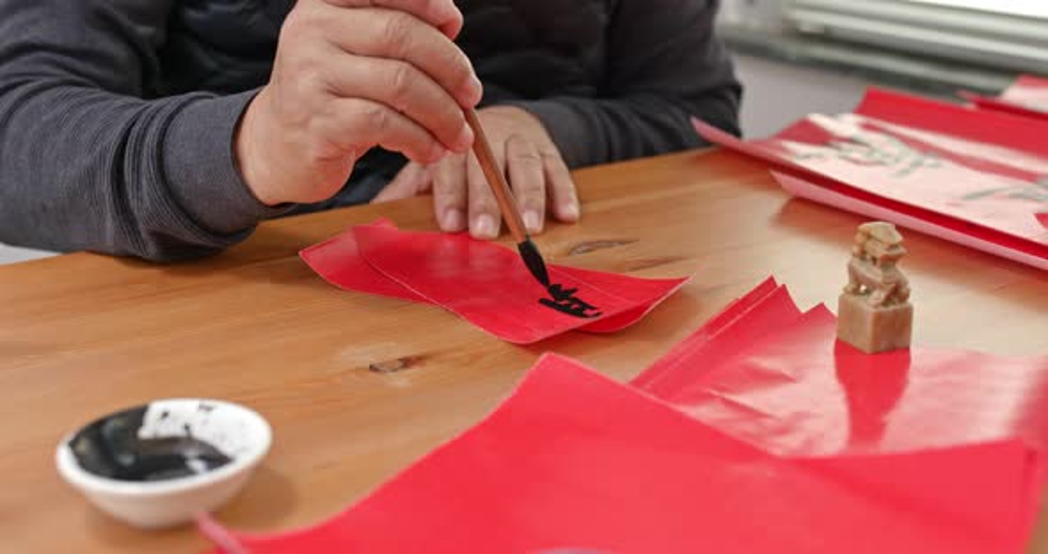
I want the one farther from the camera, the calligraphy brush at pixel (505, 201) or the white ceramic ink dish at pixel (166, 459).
calligraphy brush
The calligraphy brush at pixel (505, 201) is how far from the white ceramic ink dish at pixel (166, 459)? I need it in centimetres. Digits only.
32.8
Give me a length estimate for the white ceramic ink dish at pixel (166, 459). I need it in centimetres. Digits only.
8.7
